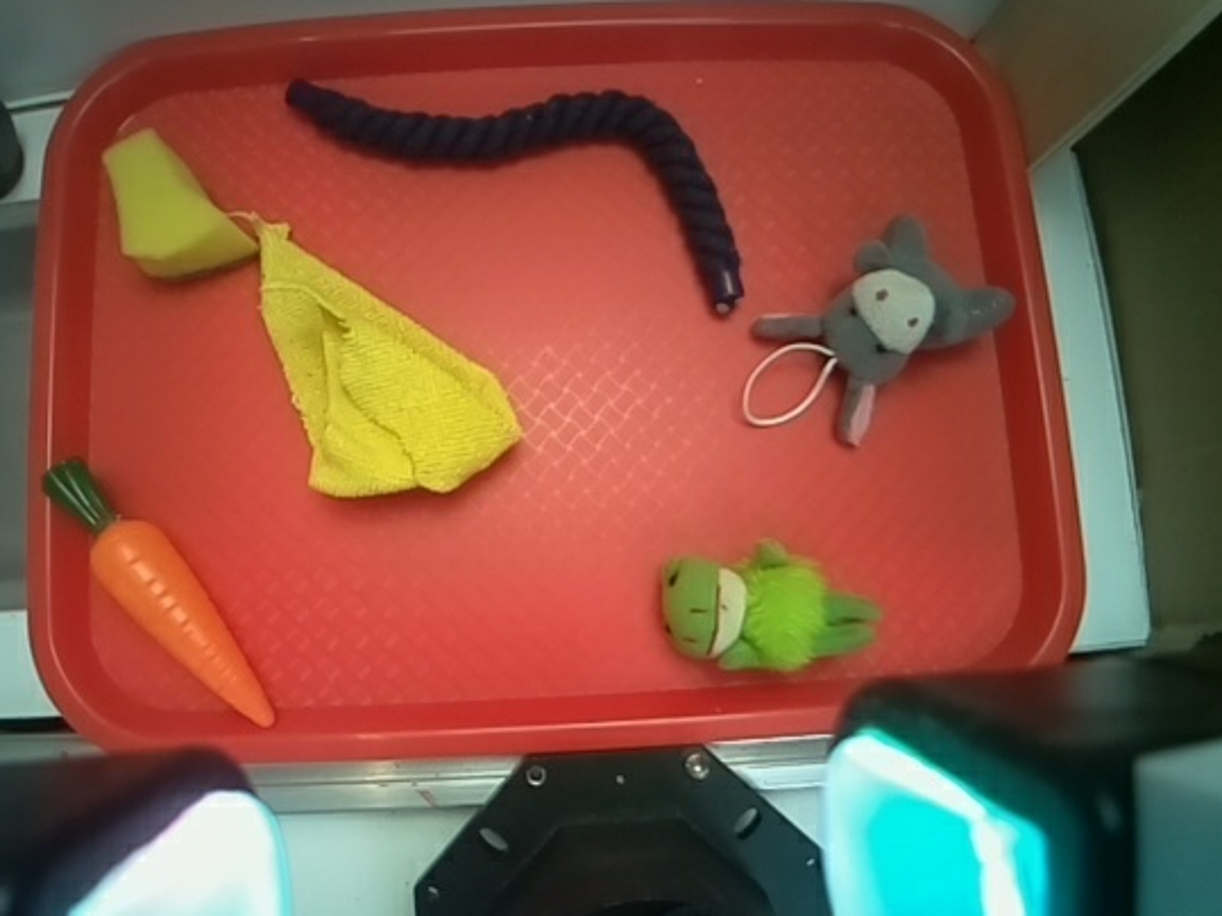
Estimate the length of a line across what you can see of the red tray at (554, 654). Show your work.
Physical span ≈ 41.7 cm
Opposite edges: (32, 407), (1055, 350)
Apparent span = sqrt((1055 - 32)^2 + (407 - 350)^2) = 1025 px
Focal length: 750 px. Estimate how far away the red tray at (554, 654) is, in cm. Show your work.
Distance from the camera = focal length * physical span / apparent span = 750 * 41.7 / 1025 = 30.5 cm
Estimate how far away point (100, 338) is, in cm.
30.5
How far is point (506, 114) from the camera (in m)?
0.30
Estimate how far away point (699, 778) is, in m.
0.28
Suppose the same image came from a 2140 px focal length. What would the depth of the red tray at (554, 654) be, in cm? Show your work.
Distance from the camera = focal length * physical span / apparent span = 2140 * 41.7 / 1025 = 87.1 cm
